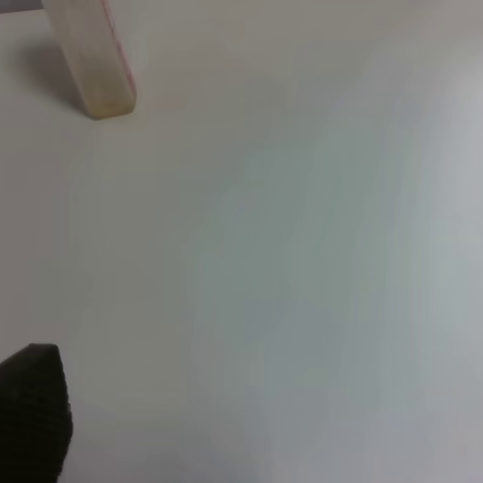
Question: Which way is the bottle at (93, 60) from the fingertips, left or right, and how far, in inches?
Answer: 6.0 in to the left

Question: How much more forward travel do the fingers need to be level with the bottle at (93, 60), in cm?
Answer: 38.1 cm

